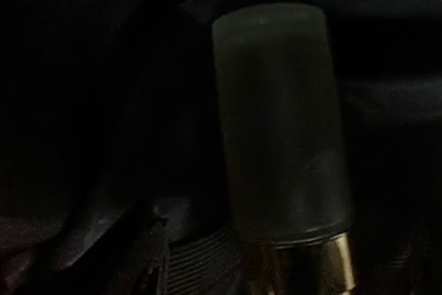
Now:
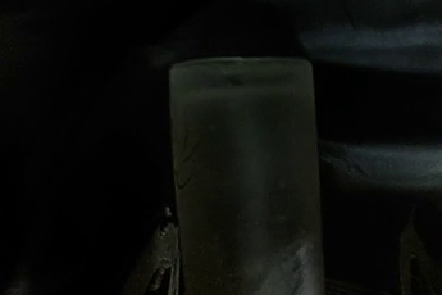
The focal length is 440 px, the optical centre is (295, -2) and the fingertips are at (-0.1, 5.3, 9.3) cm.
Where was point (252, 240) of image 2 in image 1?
[282, 157]
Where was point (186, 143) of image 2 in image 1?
[227, 82]
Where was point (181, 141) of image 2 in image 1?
[223, 82]
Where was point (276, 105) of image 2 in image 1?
[294, 45]
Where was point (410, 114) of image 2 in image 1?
[414, 52]
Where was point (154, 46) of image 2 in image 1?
[197, 2]
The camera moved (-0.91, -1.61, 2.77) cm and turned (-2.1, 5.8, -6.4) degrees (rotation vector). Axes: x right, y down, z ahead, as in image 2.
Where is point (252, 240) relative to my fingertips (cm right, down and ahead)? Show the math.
Match in image 1: (282, 157)
Lens distortion: too large to triangulate
Estimated depth ≈ 7.6 cm
Right of the camera ≈ -0.8 cm
Down from the camera ≈ 4.7 cm
From the fingertips = (right, down, depth) - fingertips = (-0.8, 4.7, 7.6) - (-0.1, 5.3, 9.3) = (-0.7, -0.6, -1.7) cm
If I closed now, would that point be between the fingertips? maybe
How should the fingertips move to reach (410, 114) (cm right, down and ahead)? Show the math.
Match in image 1: (414, 52)
Lens distortion: small
With the camera's turn undone = (414, 52) rotated by (2.1, -5.8, 6.4) degrees = (361, 45)
Shift in y = 45 - 114 = -69 px
Pixels from centre = 45 - (-2) = 47 px
Depth = (focal length * move down - pixels from centre * move ahead) / shift = (440 * (-1.61) - 47 * 2.77) / (-69) = (-708.4 - 130.19) / (-69) = -838.59 / (-69) = 12.2 cm
Right of the camera ≈ 3.3 cm
Down from the camera ≈ 3.4 cm
From the fingertips = (right, down, depth) - fingertips = (3.3, 3.4, 12.2) - (-0.1, 5.3, 9.3) = (3.4, -1.9, 2.9) cm
If I closed now, would that point be between the fingertips? no
